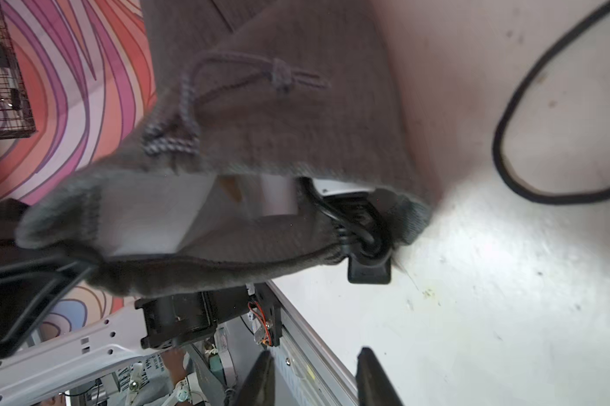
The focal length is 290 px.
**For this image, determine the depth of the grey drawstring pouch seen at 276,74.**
0.107 meters

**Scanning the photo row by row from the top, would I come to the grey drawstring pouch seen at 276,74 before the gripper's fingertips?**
Yes

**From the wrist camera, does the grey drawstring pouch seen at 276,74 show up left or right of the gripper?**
Left

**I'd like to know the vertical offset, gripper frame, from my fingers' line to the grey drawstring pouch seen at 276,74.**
Up by 0.078 meters

